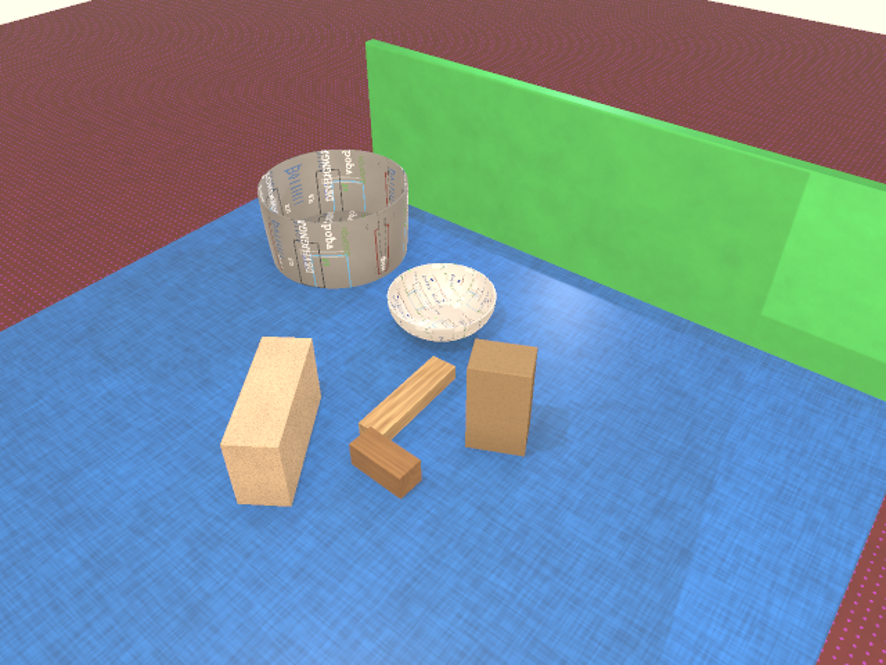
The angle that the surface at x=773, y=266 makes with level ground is 90°.
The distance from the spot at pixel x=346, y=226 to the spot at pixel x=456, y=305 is 18.1 cm.
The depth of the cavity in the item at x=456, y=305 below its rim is 4.5 cm.
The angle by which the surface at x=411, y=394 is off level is 1°.
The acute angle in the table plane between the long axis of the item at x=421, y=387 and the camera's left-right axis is 54°.
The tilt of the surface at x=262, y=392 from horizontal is 0°.
